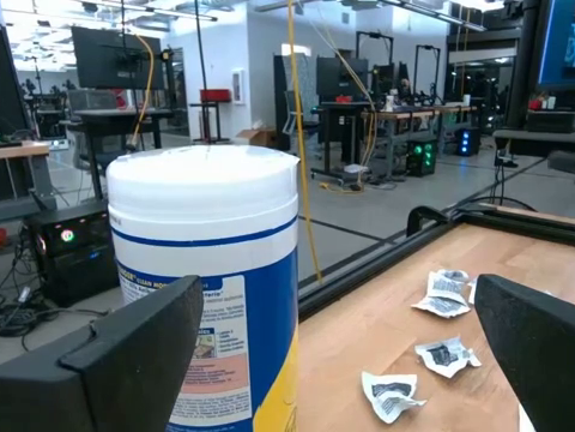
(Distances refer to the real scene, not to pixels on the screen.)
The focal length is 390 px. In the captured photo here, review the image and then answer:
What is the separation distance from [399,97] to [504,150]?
13.594 feet

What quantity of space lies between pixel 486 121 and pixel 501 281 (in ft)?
20.01

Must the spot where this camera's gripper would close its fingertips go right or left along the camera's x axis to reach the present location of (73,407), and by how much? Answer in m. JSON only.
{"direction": "left", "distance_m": 0.046}

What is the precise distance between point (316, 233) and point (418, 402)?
2.74 m

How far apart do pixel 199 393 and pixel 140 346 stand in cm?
15.1

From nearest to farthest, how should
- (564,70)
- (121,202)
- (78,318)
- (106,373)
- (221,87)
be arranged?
(106,373), (121,202), (564,70), (78,318), (221,87)

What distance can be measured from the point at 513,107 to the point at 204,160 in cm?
113.0

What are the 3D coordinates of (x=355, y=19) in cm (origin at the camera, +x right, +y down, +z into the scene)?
(95.2, -274.5, 540.9)

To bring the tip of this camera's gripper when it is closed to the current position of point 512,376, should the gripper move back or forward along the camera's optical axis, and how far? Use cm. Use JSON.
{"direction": "back", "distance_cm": 2.0}

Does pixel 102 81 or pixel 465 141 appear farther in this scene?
pixel 465 141

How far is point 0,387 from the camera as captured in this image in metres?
0.05

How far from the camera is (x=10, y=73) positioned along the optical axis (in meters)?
2.62

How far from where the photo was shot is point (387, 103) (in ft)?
15.15

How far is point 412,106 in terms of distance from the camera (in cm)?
488.3

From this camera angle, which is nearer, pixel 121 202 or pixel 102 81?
pixel 121 202

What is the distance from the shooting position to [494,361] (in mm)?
361

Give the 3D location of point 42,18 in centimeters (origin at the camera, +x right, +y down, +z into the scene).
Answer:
(-268.5, -216.2, 433.3)

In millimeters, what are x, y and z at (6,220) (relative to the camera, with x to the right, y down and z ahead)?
(-1398, 21, 1966)

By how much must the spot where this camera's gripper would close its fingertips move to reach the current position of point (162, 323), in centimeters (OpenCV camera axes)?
(-4.1, 0.3, -2.5)

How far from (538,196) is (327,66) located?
251.1cm

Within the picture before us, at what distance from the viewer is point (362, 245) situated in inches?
109.32

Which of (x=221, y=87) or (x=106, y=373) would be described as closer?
(x=106, y=373)

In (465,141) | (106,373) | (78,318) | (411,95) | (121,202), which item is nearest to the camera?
(106,373)

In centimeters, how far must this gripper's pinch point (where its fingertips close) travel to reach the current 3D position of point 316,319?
34.2

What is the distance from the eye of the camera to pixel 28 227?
1.94 meters

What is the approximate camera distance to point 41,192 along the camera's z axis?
2.17 m

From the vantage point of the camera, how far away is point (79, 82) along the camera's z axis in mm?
2073
